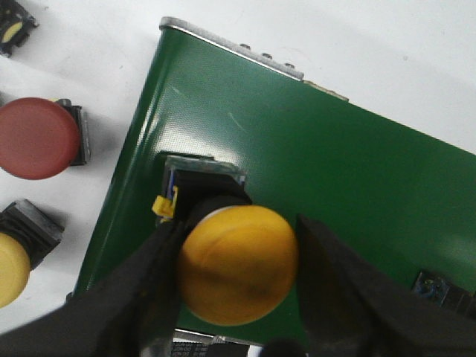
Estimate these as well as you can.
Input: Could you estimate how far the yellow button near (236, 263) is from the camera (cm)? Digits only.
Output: 10.9
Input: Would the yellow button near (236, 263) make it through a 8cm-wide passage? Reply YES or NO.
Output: YES
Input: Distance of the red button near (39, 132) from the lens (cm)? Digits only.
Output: 17.0
